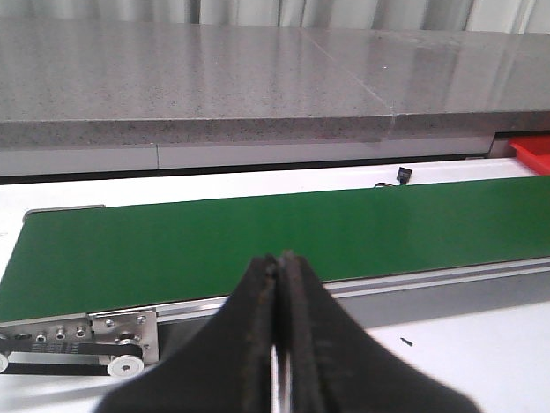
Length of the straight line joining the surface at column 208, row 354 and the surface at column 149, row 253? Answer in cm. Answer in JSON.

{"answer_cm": 36}

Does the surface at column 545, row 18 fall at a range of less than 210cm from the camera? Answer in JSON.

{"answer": true}

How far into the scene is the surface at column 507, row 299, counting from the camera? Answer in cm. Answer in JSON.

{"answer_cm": 50}

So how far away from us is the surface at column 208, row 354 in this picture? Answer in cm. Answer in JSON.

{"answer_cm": 7}

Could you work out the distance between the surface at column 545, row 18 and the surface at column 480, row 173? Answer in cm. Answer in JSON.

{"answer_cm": 98}

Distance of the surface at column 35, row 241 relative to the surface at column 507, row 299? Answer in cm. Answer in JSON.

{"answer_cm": 50}

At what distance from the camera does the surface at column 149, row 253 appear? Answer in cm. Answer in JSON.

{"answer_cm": 42}

